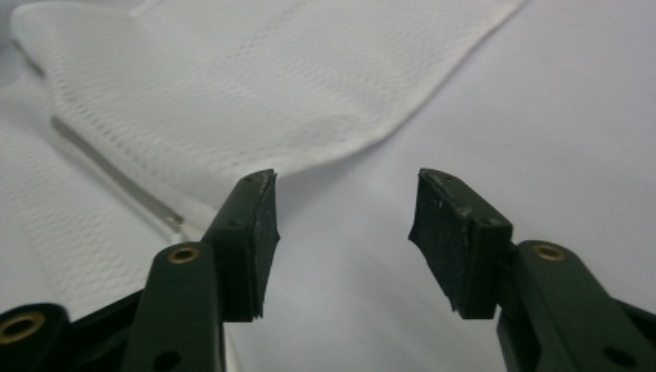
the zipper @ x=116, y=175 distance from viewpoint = 196 mm
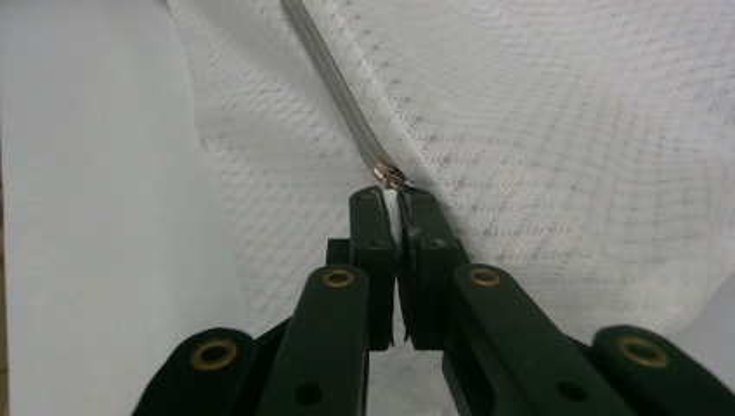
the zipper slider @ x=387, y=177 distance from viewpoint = 108 mm
